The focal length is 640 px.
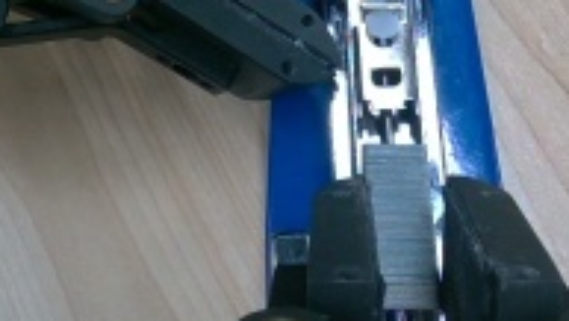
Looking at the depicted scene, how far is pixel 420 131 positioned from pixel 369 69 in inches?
0.73

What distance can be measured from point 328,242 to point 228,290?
0.086 m

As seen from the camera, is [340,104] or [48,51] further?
[48,51]

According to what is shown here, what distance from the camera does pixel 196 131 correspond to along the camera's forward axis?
169 millimetres

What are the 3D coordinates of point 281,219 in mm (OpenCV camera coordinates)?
(0, 14, 150)

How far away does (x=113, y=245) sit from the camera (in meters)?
0.163

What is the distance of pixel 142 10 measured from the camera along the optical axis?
0.131 meters

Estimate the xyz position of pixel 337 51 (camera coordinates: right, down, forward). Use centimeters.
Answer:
(1.2, -2.4, 14.1)

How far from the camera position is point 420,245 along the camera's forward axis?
0.093m

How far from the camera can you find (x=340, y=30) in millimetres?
144

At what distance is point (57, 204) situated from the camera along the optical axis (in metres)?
0.167

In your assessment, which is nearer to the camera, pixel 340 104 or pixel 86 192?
pixel 340 104

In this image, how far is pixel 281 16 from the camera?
13.6 cm

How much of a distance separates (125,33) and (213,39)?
17 mm

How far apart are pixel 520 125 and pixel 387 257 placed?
0.087m

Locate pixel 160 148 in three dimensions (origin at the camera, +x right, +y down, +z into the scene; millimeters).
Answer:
(-31, -3, 169)

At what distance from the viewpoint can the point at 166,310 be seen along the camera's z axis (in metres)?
0.157

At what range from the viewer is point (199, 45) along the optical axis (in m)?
0.135

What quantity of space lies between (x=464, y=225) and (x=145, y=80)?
115 millimetres

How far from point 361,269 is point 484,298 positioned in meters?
0.015
